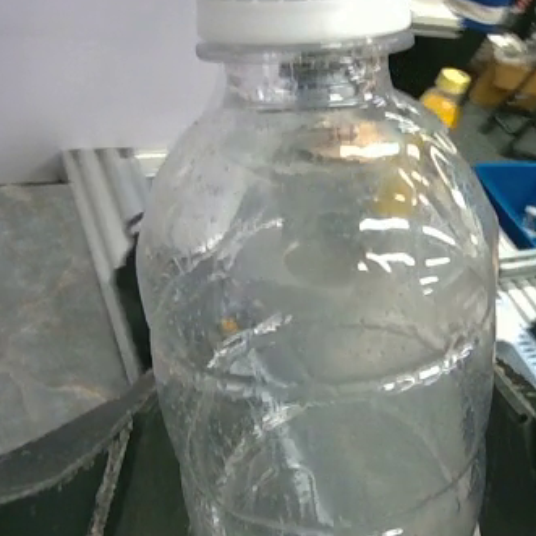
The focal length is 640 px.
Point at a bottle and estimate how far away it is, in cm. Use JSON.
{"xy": [324, 327], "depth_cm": 8.7}
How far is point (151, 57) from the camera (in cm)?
74.6
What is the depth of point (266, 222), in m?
0.085
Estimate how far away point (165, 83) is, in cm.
78.0
